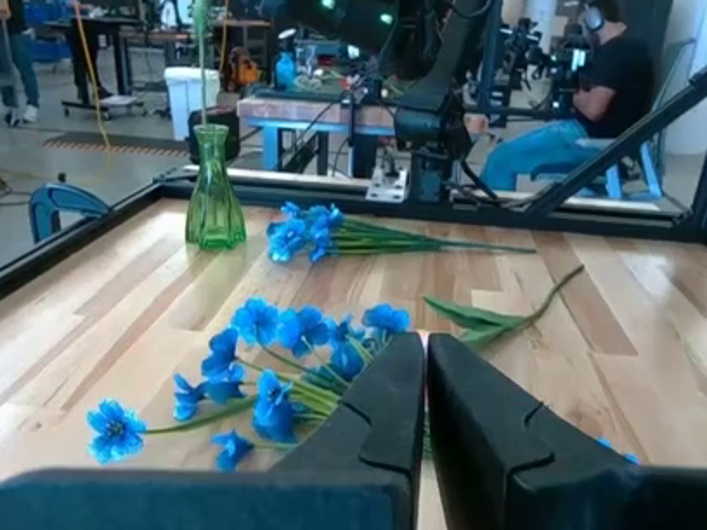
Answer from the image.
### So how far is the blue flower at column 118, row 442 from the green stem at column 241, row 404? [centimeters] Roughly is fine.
Roughly 8cm.

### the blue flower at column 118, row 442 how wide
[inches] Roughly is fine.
Best guess: 1in.

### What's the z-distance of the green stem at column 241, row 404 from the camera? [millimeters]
Somewhere near 363mm.

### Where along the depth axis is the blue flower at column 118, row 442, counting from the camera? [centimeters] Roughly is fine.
Close to 29cm.

